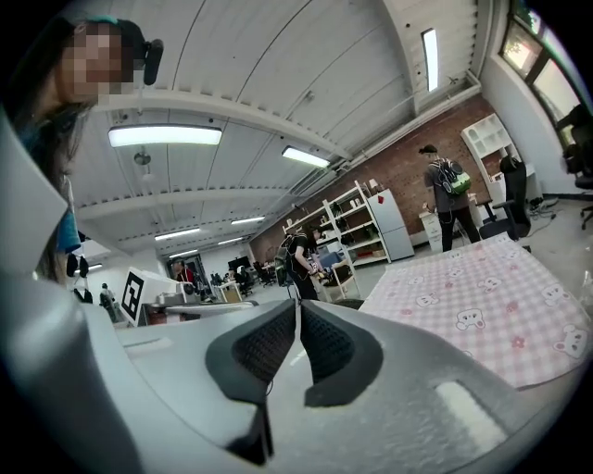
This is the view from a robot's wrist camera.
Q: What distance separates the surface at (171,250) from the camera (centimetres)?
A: 386.2
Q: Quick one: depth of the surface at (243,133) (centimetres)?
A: 168.2
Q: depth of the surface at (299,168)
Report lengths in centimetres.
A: 321.6
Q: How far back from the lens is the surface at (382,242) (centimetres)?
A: 269.0
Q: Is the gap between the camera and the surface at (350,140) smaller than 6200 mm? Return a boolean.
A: true
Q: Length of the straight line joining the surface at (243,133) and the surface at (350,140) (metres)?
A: 2.260
